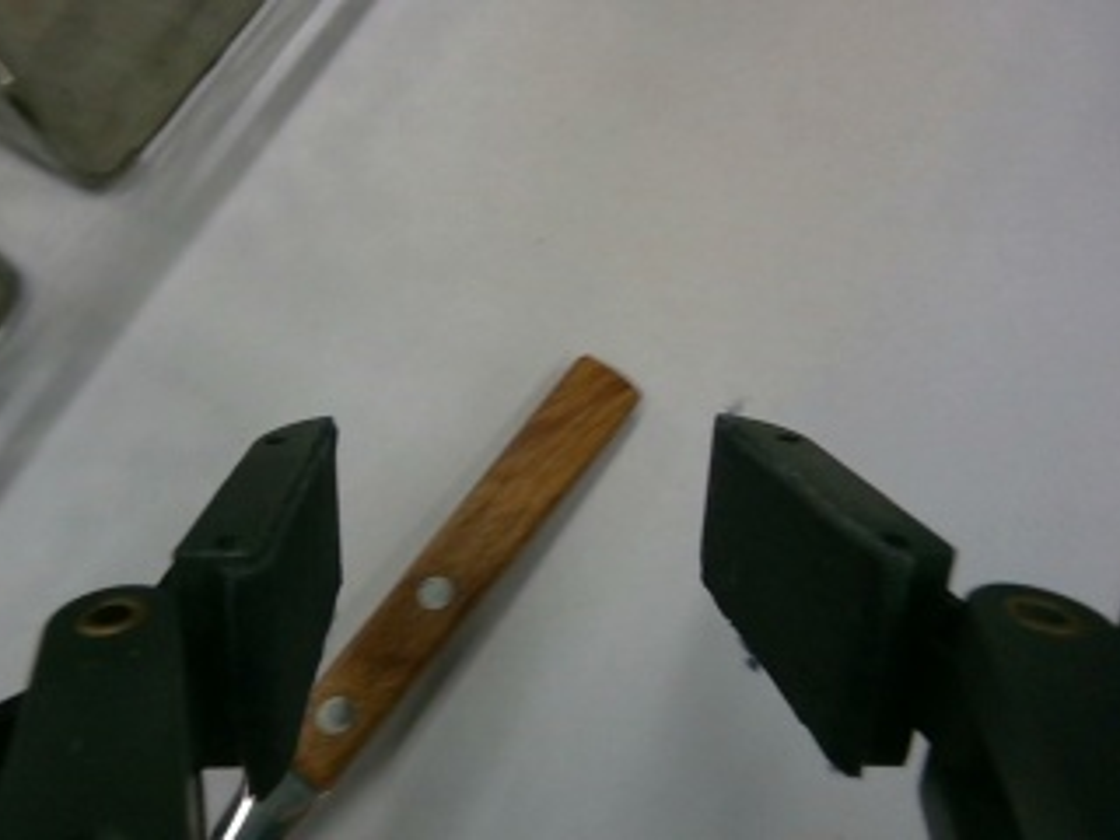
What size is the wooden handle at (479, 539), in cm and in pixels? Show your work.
True size ≈ 9.8 cm
Edges: (297, 767), (615, 372)
Size in pixels = √((615 - 297)² + (767 - 372)²) = 507 px
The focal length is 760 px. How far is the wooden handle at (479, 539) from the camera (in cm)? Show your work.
Depth = focal length · true size / size in pixels = 760 · 9.8 / 507 = 14.7 cm
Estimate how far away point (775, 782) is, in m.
0.143
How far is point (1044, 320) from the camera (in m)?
0.173
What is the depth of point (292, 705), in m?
0.079
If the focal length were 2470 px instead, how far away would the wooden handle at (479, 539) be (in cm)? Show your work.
Depth = focal length · true size / size in pixels = 2470 · 9.8 / 507 = 47.7 cm
